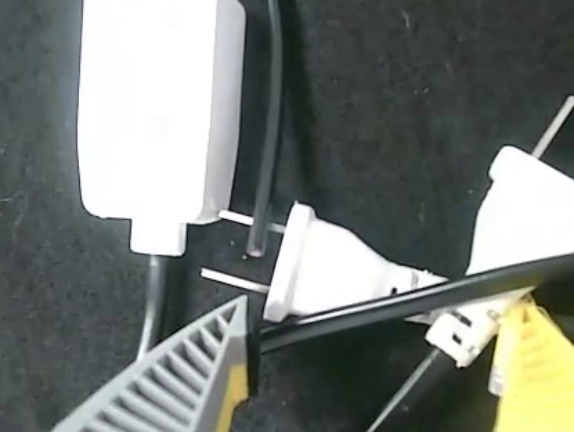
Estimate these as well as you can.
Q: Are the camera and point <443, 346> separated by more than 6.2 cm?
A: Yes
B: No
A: A
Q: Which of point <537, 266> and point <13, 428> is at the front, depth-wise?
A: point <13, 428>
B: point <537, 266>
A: B
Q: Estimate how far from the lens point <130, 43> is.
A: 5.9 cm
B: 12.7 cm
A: B
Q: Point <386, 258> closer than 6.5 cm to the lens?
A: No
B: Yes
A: A
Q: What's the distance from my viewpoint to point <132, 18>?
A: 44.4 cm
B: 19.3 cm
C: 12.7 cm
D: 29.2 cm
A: C
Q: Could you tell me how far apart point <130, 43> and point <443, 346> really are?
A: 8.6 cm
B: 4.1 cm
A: A
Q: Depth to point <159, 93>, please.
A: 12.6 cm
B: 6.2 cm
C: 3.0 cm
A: A
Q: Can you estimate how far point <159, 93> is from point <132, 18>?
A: 1.6 cm
